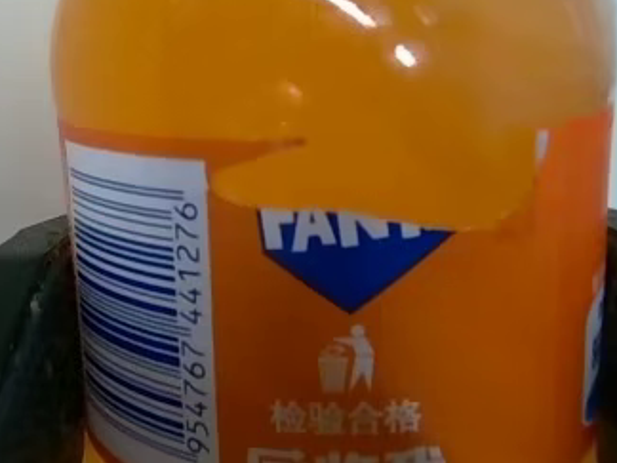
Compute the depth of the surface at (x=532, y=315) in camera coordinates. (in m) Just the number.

0.069

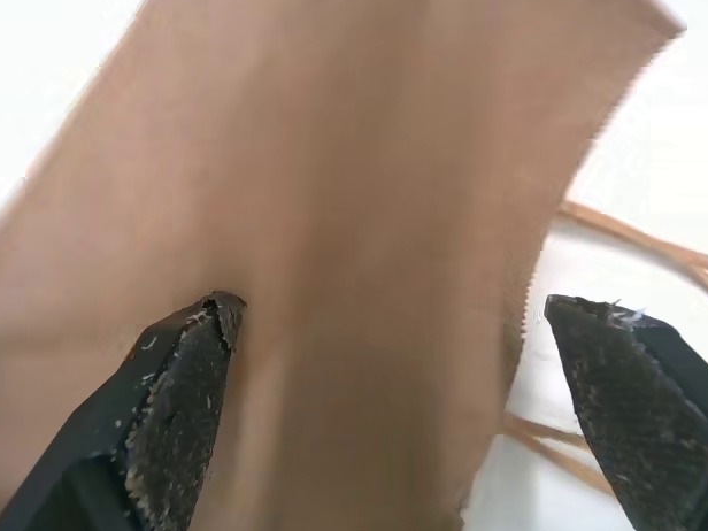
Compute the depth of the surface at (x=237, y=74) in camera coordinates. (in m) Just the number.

0.101

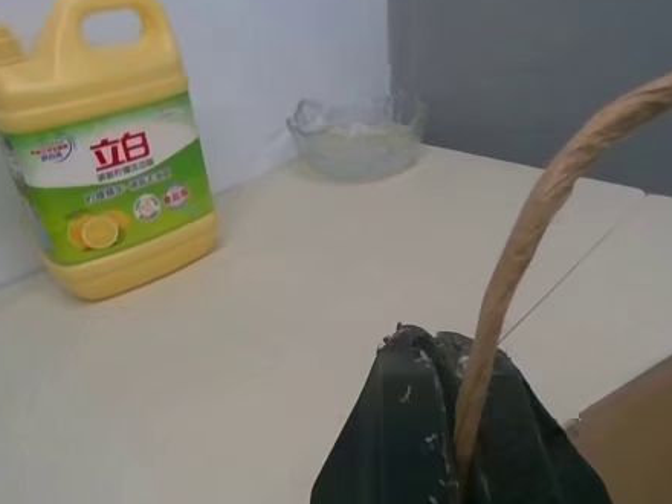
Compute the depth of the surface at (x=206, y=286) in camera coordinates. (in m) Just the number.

0.539

